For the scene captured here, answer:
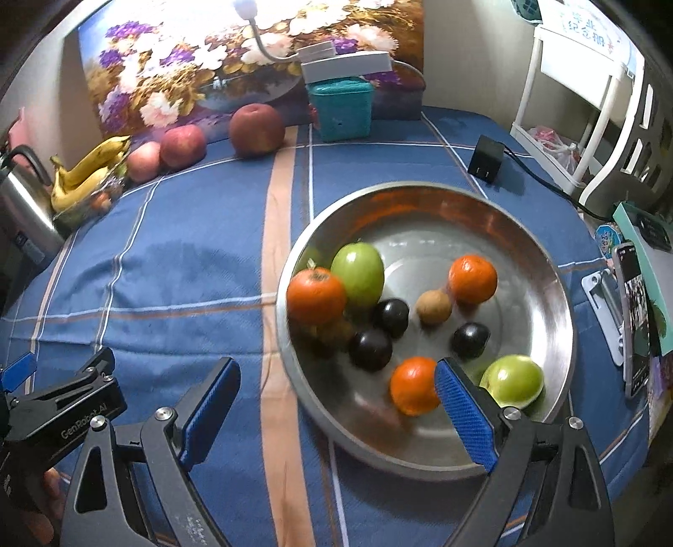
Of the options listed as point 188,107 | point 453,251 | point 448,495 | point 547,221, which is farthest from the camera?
point 188,107

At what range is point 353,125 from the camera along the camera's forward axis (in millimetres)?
301

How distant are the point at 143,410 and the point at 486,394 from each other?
0.24 m

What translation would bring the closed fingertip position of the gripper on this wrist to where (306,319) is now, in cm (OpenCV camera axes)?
(-1.8, -1.8, 2.2)

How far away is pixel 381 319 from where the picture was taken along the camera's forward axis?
0.568 feet

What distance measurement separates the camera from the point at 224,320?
19.5 centimetres

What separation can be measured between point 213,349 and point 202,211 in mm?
165

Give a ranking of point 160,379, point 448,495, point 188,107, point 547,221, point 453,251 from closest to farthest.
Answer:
point 448,495 → point 160,379 → point 453,251 → point 547,221 → point 188,107

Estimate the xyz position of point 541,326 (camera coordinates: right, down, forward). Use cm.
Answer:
(17.6, 3.1, 16.7)

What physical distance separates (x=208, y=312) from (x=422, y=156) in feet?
1.02

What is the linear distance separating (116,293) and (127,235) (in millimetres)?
96

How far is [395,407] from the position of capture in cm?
15.6

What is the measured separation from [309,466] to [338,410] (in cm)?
4.8

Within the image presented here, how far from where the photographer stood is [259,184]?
0.27 meters

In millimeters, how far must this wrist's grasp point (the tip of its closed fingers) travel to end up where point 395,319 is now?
59

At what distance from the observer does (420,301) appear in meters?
0.18

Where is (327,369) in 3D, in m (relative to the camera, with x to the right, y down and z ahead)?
(-0.005, 0.053, 0.165)

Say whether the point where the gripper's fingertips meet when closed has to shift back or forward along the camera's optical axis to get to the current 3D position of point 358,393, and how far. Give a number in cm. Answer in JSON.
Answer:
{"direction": "forward", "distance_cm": 3.3}

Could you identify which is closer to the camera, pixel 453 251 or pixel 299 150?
pixel 453 251

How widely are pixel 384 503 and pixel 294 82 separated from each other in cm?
50.0

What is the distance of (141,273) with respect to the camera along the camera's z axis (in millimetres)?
224

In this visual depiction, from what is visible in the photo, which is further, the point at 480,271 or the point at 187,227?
the point at 187,227

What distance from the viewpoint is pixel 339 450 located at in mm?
145

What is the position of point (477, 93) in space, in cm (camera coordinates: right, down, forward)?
(29.9, -41.2, 36.3)

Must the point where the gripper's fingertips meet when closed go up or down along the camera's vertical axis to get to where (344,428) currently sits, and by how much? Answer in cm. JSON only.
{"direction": "down", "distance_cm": 3.9}

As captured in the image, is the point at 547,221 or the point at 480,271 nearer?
the point at 480,271

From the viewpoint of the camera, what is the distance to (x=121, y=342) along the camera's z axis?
0.609 ft
